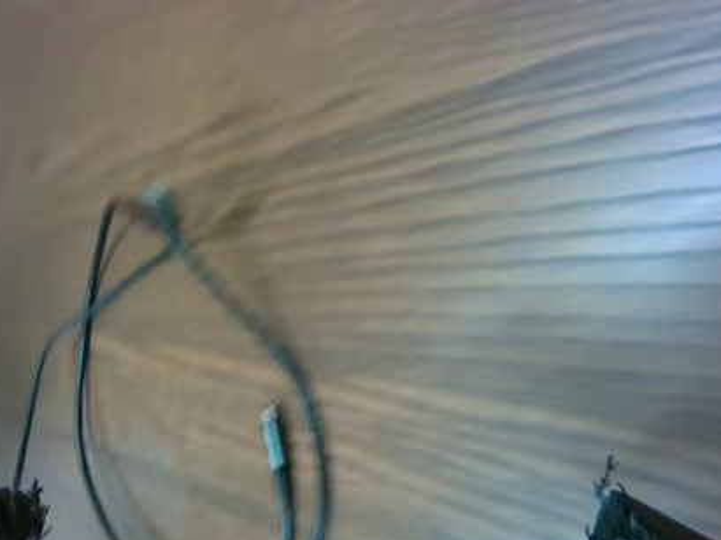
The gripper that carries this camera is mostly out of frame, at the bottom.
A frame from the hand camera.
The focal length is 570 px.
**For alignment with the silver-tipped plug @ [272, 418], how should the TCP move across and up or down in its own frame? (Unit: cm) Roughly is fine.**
It's 2 centimeters to the left and 9 centimeters down in the gripper's frame.

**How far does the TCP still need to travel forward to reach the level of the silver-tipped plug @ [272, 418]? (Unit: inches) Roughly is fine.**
Roughly 6 inches.

